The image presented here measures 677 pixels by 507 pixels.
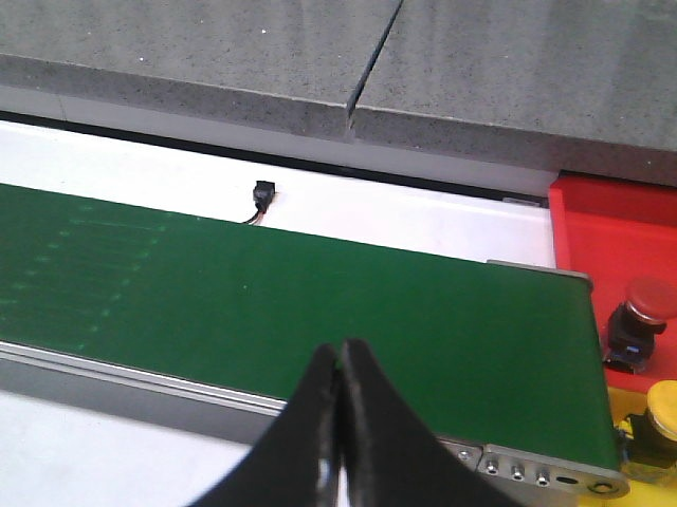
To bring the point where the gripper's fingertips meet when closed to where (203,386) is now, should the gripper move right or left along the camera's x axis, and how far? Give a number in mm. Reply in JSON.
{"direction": "left", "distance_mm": 85}

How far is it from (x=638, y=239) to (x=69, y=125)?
2.192ft

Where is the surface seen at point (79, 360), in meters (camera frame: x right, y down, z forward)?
(-0.165, 0.077, 0.338)

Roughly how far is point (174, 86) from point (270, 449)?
21.85 inches

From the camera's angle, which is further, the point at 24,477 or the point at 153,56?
the point at 153,56

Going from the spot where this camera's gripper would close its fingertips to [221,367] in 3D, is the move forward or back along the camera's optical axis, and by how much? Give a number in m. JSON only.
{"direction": "forward", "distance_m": 0.218}

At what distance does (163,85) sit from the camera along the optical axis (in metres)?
0.568

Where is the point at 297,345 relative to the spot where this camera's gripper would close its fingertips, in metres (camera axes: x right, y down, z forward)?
(-0.028, 0.038, 0.230)

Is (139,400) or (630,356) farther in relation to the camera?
(630,356)

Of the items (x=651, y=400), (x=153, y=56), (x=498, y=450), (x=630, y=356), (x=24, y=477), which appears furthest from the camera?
(x=153, y=56)

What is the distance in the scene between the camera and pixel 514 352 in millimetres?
348

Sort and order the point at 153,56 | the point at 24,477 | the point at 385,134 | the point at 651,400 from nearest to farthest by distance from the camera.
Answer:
the point at 651,400 → the point at 24,477 → the point at 385,134 → the point at 153,56

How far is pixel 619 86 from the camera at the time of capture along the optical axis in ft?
1.879

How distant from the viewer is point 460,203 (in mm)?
570

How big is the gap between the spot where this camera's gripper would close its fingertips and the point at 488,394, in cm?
23.6

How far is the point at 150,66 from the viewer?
582mm

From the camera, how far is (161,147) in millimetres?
637

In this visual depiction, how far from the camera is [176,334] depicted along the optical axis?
0.351 metres

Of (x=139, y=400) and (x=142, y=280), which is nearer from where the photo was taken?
(x=139, y=400)

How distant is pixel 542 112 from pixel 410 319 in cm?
28.9

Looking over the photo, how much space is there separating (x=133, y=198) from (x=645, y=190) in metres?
0.530

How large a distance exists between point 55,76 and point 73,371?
39.8cm

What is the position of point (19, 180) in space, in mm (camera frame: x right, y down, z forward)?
(-352, -68, 585)

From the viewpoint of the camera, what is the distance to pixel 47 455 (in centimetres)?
36.2

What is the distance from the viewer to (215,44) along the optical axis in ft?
2.048

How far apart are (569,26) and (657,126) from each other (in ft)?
0.806

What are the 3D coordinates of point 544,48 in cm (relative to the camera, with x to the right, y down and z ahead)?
(25.4, -23.6, 64.0)
